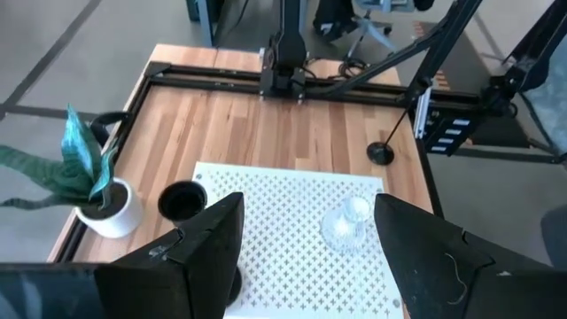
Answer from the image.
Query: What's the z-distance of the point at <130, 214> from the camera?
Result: 536mm
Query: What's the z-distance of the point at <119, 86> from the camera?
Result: 1954mm
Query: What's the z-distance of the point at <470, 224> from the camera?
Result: 1599mm
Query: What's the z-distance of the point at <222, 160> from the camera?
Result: 676mm
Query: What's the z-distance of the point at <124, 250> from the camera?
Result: 544mm
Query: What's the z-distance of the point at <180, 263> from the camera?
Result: 59mm
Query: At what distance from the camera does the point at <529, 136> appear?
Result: 2027mm
